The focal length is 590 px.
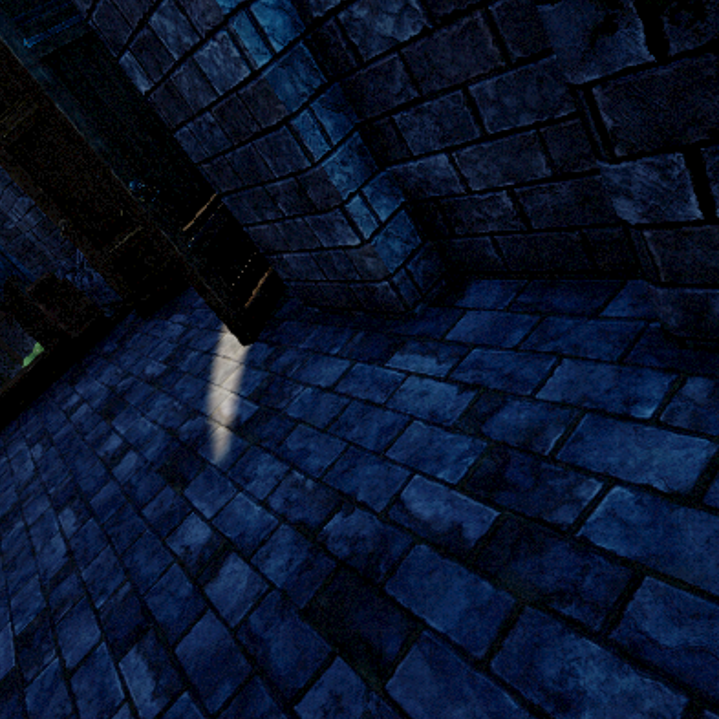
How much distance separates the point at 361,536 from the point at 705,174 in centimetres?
128

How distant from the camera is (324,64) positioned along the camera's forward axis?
222 centimetres

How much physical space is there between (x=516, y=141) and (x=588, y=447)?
38.7 inches

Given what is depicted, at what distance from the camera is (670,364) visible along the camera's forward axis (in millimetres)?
1682

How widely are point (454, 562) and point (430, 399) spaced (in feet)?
2.29

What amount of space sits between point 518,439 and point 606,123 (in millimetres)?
861

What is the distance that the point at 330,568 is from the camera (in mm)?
1771

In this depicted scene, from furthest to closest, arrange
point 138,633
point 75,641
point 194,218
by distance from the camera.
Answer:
point 194,218
point 75,641
point 138,633

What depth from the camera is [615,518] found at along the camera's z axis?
1.42 m

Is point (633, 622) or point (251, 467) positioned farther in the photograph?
point (251, 467)

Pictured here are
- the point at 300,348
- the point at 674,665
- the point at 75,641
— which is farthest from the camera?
the point at 300,348

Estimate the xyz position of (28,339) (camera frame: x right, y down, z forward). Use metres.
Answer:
(-22.18, -1.31, 37.36)

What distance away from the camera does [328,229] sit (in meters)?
2.51

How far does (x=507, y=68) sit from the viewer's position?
1763 millimetres

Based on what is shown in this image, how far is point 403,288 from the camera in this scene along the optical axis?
2565mm

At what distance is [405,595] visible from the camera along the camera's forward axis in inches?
61.3

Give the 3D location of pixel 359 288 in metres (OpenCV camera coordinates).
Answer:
(-0.01, -0.32, 2.71)

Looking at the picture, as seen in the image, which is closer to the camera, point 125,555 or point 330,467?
point 330,467

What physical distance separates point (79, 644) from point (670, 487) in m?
2.12

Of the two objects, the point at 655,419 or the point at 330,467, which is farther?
the point at 330,467

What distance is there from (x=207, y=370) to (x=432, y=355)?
5.64 feet

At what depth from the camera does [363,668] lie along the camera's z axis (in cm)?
145

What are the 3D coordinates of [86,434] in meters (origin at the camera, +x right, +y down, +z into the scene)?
(-1.90, 0.53, 3.90)
